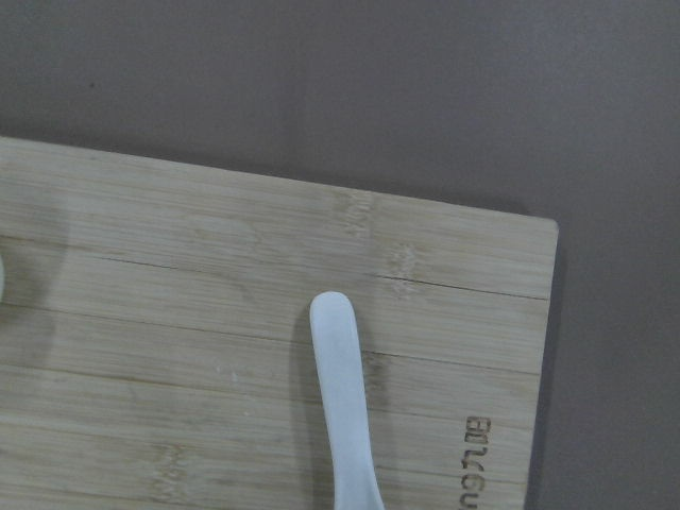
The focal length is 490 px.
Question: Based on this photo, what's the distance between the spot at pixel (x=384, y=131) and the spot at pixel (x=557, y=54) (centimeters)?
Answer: Around 8.7 centimeters, point to point.

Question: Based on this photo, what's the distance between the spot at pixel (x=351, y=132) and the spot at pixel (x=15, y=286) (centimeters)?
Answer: Around 14.7 centimeters, point to point.

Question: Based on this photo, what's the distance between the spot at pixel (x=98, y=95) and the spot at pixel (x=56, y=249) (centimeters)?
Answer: Around 6.7 centimeters, point to point.

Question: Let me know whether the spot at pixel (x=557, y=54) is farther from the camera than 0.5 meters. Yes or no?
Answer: no

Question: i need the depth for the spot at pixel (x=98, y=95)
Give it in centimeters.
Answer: It's 20.5 centimeters away.

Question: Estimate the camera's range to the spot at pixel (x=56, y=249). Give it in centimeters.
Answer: Approximately 19.0 centimeters.

